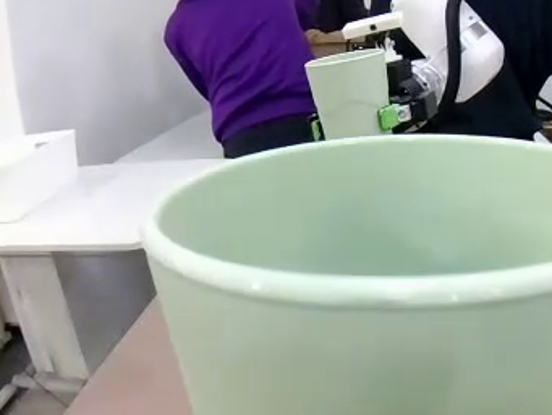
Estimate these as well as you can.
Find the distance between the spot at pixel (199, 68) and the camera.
Approximately 1.60 m
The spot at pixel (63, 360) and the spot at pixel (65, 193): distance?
Approximately 0.98 m
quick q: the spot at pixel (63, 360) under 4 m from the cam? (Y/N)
Y
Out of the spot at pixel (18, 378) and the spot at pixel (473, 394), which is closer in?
The spot at pixel (473, 394)
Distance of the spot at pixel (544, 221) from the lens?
Approximately 0.10 m
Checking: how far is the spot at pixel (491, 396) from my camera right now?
Approximately 0.06 m
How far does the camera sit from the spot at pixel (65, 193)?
Approximately 1.52 m
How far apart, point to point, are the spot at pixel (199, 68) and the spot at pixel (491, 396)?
Approximately 1.62 m
